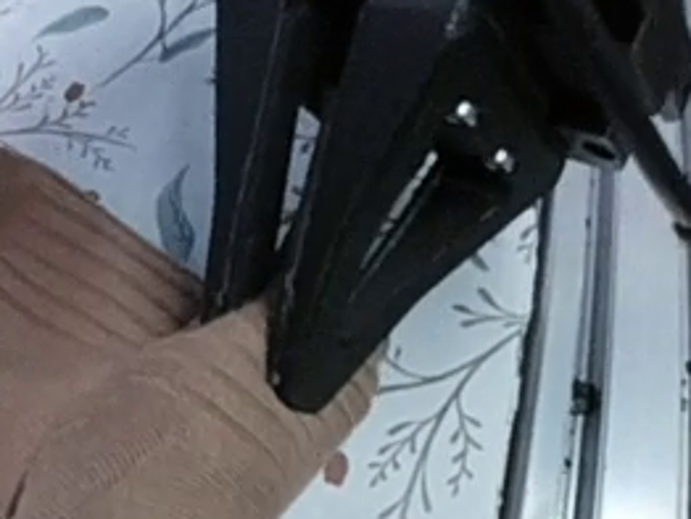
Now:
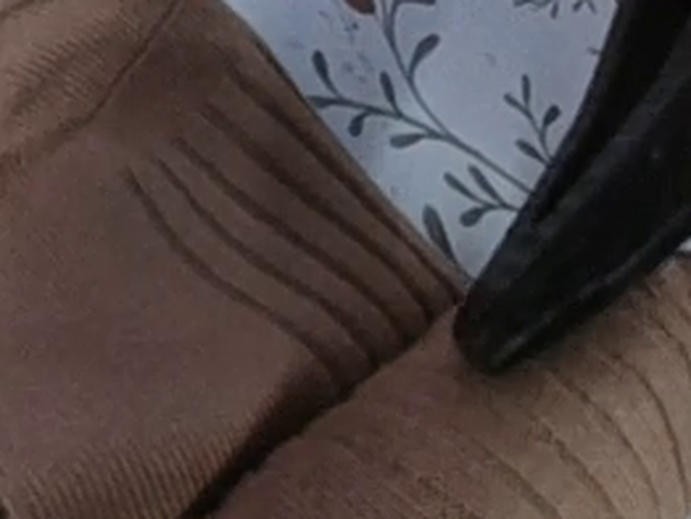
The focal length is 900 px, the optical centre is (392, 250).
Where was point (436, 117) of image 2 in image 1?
hidden
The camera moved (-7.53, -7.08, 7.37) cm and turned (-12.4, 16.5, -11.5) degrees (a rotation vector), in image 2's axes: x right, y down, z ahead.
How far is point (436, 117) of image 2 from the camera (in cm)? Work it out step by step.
Same point in image 1: hidden, so can't triangulate
Depth ≈ 15.9 cm
